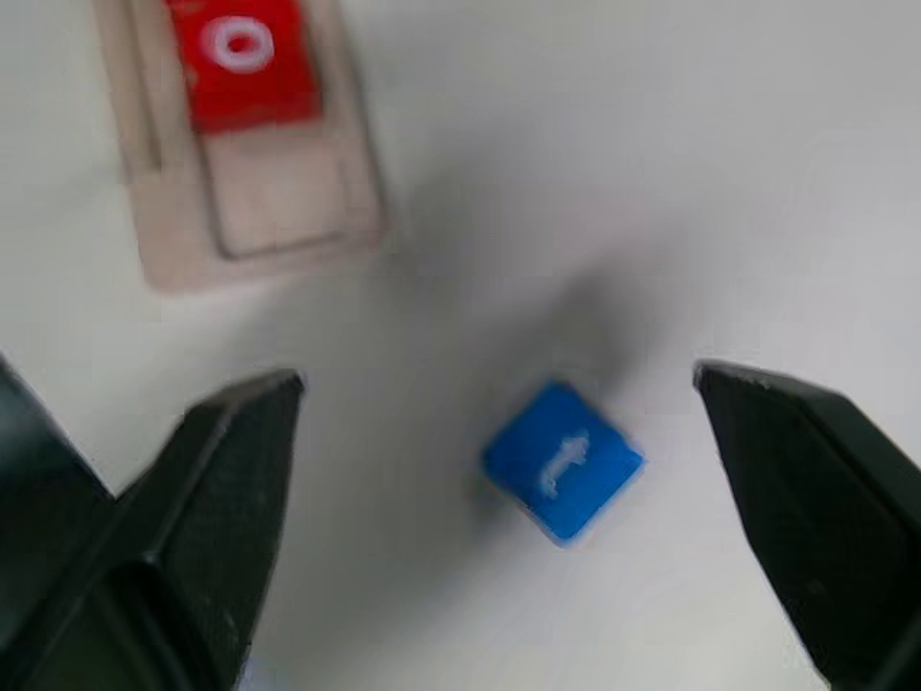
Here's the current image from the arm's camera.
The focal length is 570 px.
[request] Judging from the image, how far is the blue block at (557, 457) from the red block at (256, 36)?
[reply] around 0.147 m
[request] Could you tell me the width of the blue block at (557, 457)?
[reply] around 0.032 m
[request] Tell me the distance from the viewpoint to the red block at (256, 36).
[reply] around 0.164 m
